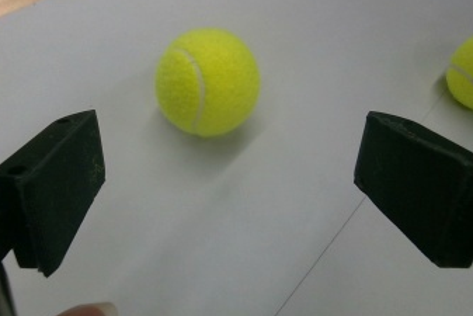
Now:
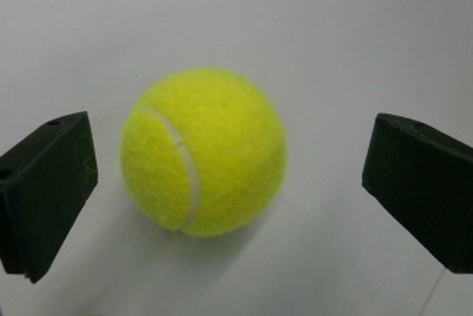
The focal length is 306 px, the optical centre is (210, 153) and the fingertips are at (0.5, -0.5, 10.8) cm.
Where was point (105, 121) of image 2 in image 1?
[134, 85]
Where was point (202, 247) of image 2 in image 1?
[209, 146]
